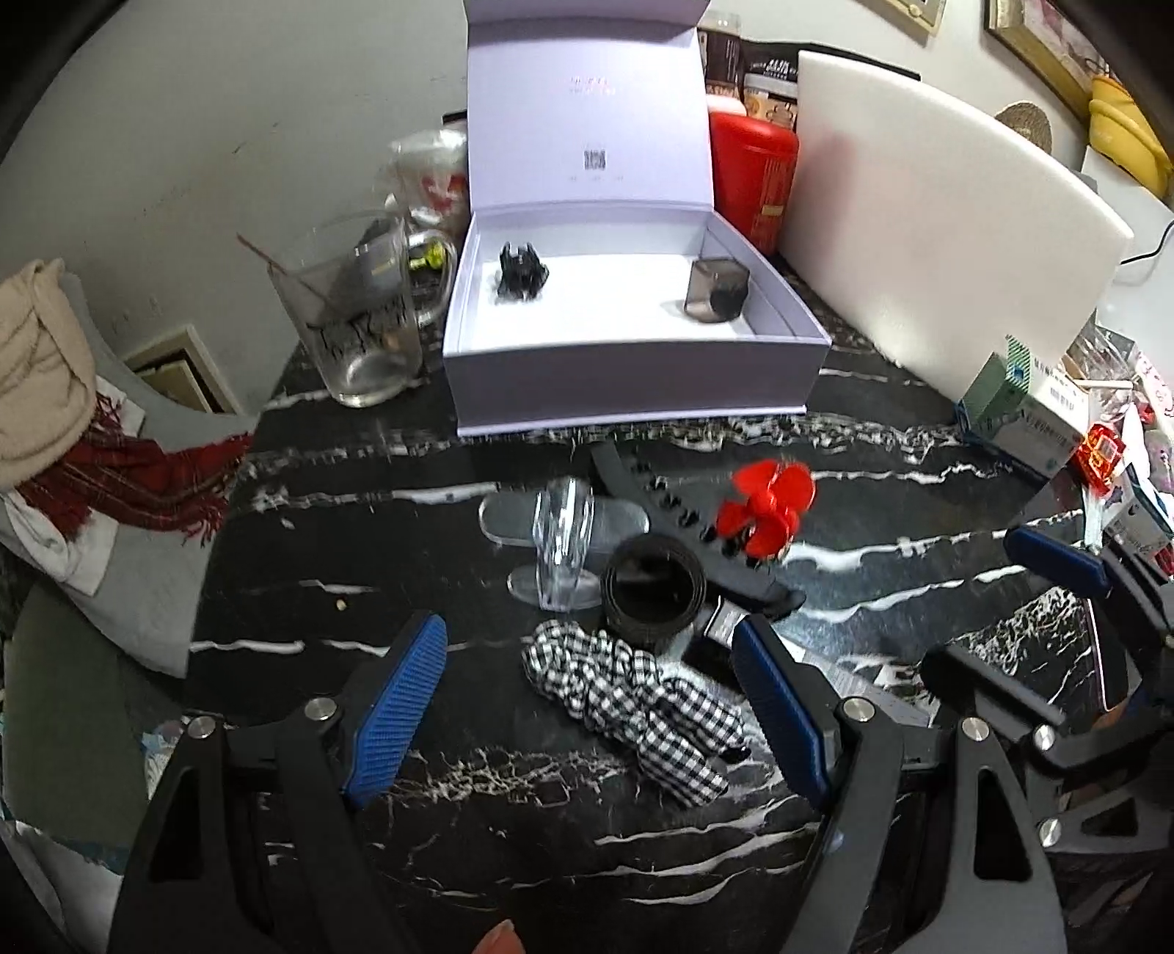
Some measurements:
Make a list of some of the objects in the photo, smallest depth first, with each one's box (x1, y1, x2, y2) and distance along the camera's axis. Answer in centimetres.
- checkered fabric scrunchie: [522, 620, 745, 806], 15.5 cm
- black tape roll: [601, 533, 706, 647], 17.8 cm
- glass mug: [269, 210, 457, 407], 19.6 cm
- red plastic bottle: [709, 113, 799, 255], 31.1 cm
- white gift box: [443, 0, 831, 434], 31.3 cm
- black claw clip: [497, 243, 549, 301], 32.8 cm

